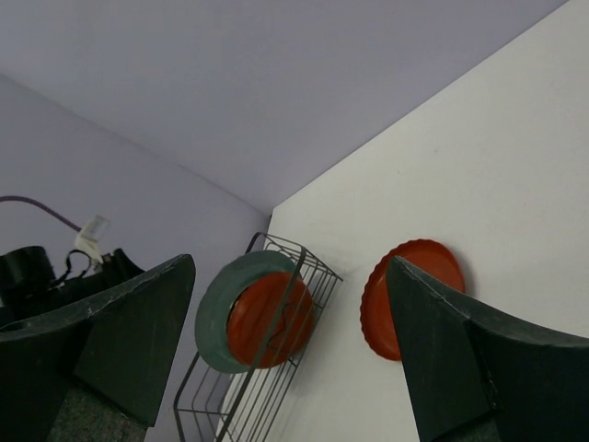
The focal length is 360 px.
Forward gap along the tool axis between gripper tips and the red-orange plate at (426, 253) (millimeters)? 213 millimeters forward.
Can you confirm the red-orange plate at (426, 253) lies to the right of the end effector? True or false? True.
